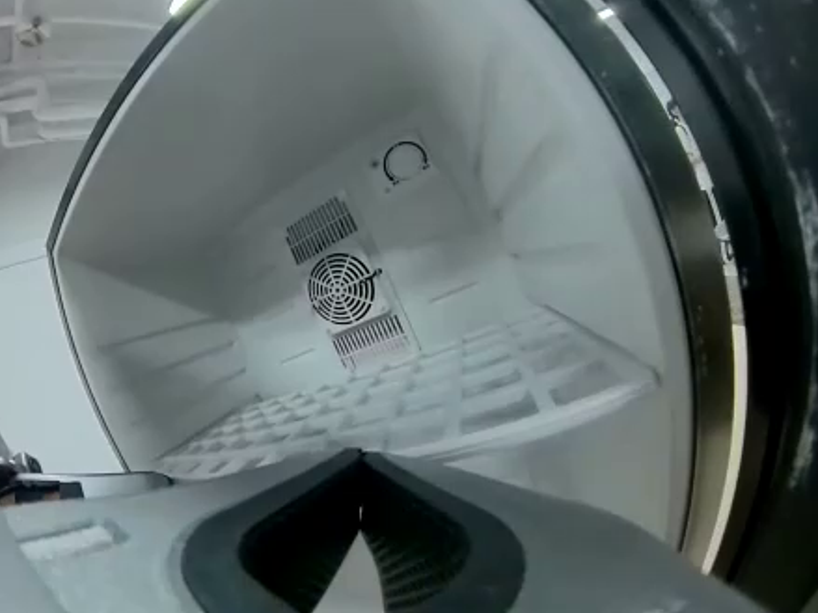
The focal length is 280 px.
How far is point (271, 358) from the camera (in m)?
0.373
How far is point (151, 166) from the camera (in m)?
0.172
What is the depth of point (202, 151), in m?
0.190
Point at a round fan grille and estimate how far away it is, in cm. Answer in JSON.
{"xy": [341, 289], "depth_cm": 31.4}
